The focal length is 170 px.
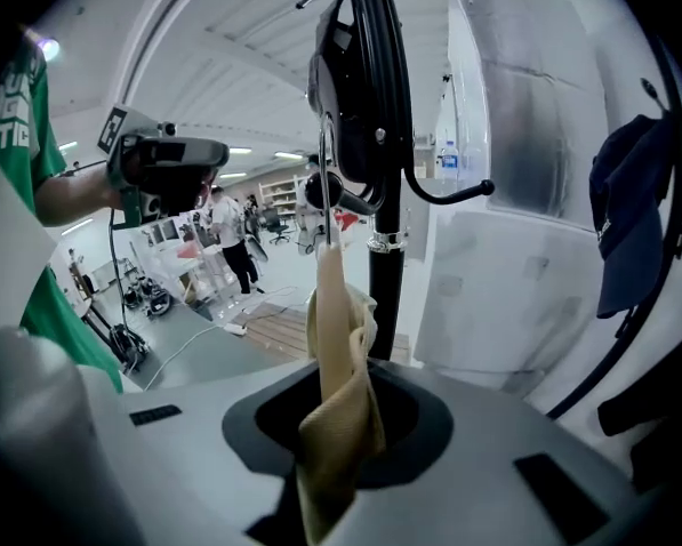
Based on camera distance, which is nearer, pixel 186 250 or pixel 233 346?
pixel 233 346

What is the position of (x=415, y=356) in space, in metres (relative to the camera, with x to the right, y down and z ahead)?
(0.249, 0.284, 0.522)

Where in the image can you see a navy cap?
(625,217)

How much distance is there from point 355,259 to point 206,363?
268.2cm

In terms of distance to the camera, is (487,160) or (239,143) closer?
(487,160)

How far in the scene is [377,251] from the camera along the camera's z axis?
0.216m

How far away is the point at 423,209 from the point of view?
2.468ft

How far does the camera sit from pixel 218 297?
2393 millimetres

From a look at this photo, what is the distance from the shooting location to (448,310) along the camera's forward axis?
0.398 metres

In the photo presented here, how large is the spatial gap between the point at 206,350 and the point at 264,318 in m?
0.683

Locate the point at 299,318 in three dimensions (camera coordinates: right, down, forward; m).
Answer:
(-0.440, 0.483, 1.787)

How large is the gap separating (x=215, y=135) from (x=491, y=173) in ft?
13.939

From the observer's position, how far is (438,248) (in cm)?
34.9

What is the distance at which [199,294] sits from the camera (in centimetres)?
221.0

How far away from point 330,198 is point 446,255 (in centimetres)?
34.8

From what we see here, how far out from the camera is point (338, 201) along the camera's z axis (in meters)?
0.089

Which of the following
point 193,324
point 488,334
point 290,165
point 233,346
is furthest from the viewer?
point 290,165

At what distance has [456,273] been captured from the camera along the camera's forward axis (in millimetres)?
352
